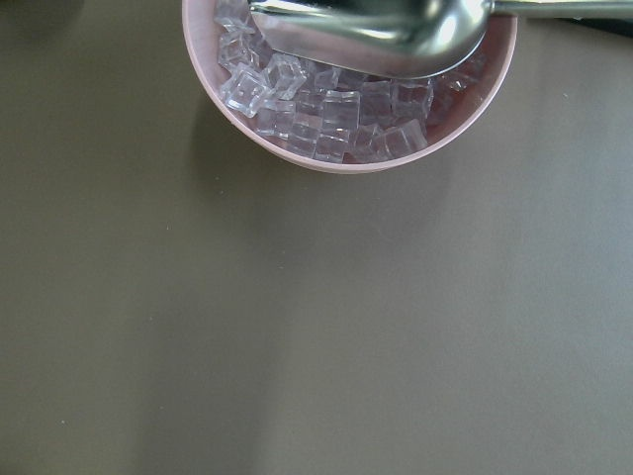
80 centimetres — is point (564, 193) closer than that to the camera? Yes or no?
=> yes
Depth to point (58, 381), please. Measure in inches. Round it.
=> about 13 inches
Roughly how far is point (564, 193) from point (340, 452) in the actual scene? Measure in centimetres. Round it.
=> about 26 centimetres
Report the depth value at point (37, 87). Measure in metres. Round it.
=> about 0.36 metres
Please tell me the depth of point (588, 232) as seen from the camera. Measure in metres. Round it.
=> about 0.36 metres
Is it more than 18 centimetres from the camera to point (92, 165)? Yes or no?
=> yes
